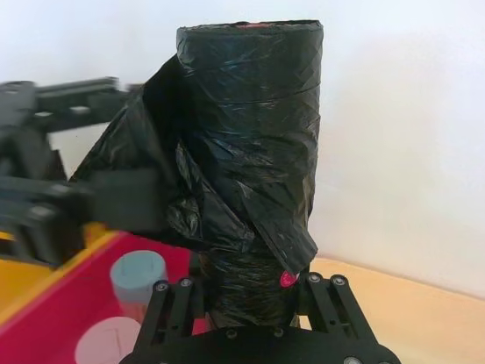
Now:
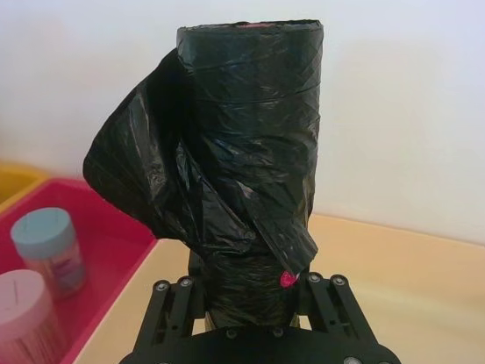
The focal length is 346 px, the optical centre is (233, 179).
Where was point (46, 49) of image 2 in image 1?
hidden
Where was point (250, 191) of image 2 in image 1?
moved
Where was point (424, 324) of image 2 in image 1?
out of view
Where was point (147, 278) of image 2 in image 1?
hidden
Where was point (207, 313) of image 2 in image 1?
on the gripper
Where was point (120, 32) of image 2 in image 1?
hidden
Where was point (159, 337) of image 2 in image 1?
on the gripper
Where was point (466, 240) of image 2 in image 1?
out of view
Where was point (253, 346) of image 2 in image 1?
on the gripper
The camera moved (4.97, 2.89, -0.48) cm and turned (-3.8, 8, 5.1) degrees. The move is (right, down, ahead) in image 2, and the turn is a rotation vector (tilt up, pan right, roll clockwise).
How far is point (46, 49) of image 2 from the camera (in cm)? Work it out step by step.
Same point in image 1: hidden, so can't triangulate
Depth ~ 34.0 cm
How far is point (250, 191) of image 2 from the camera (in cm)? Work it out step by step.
Same point in image 1: it moved, so can't triangulate
Depth ~ 10.4 cm
